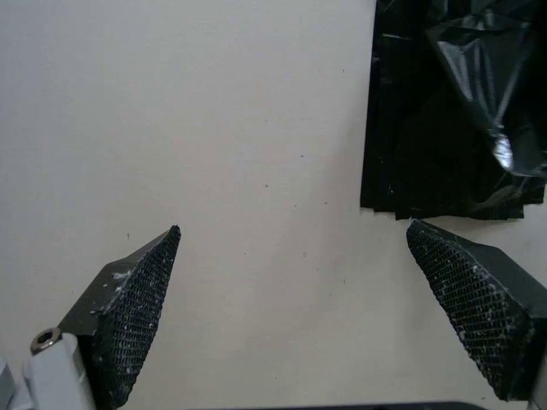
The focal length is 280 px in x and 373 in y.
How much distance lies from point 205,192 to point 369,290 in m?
0.335

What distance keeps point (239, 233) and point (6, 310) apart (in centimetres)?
49.0

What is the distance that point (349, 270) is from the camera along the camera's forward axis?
0.532 meters

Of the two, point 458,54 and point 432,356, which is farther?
point 432,356

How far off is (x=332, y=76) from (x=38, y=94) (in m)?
0.517

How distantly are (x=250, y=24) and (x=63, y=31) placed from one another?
32.1 cm

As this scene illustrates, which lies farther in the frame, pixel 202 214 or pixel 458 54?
pixel 202 214

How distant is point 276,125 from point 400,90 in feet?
0.681

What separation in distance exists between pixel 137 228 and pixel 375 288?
0.456 metres

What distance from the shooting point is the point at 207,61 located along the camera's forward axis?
481 mm

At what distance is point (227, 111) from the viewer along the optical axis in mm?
493

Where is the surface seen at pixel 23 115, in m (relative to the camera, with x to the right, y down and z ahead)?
(-0.450, -0.122, 0.502)

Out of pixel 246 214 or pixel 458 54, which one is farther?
pixel 246 214

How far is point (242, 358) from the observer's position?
1.853ft

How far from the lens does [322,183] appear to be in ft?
1.666

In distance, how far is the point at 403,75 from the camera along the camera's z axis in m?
0.461

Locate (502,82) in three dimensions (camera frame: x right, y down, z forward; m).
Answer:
(0.251, -0.101, 0.312)

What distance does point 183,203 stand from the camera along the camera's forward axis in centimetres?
52.1

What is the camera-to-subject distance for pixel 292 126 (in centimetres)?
49.4

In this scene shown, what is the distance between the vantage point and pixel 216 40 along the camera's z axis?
47.5 cm

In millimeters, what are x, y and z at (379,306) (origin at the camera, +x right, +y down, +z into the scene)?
(202, 145, 541)
